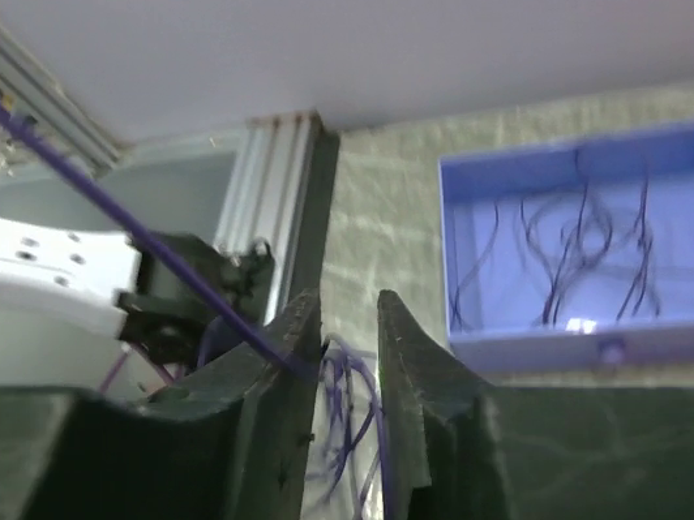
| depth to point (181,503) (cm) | 5 |
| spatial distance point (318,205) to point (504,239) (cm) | 20 |
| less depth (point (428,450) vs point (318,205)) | point (428,450) |
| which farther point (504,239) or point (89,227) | point (89,227) |
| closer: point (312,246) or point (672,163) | point (672,163) |
